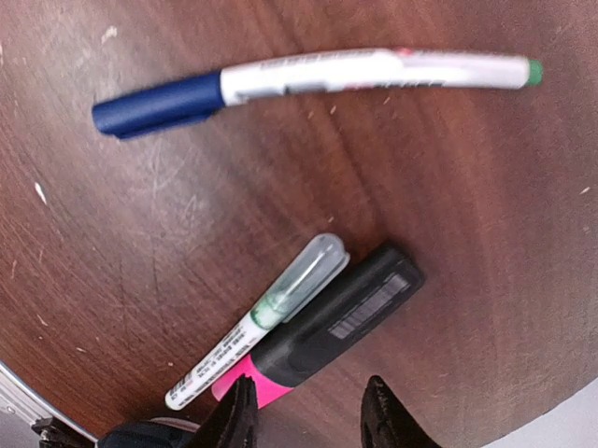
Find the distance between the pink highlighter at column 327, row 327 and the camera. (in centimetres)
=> 11.1 cm.
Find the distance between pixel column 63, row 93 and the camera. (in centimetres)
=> 8.2 cm.
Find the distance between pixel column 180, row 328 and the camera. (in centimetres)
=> 12.8 cm.
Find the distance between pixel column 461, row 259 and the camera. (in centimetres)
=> 11.5 cm.
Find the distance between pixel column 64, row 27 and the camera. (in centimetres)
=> 7.1 cm.
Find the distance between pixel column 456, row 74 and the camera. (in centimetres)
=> 7.9 cm.
